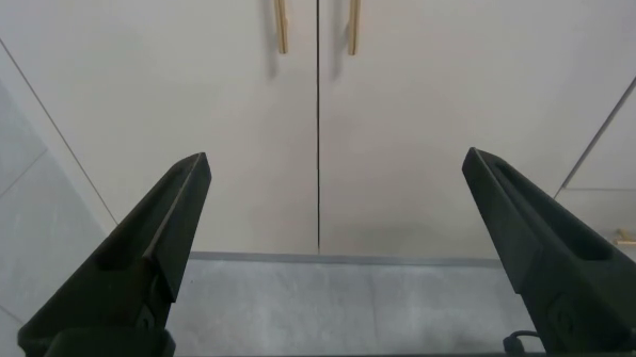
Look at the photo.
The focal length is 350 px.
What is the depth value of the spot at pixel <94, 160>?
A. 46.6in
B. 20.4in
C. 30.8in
B

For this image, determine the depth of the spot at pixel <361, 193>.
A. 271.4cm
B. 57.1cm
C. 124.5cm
B

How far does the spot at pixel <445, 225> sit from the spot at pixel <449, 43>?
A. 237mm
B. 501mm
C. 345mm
C

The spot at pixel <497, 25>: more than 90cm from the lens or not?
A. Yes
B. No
B

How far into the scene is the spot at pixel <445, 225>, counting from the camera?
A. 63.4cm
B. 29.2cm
A

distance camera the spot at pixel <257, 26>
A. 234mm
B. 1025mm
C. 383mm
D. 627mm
C

